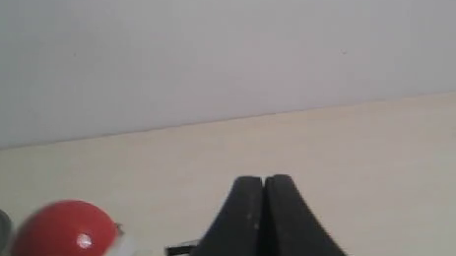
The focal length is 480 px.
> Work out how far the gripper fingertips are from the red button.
My estimate: 33.8 cm.
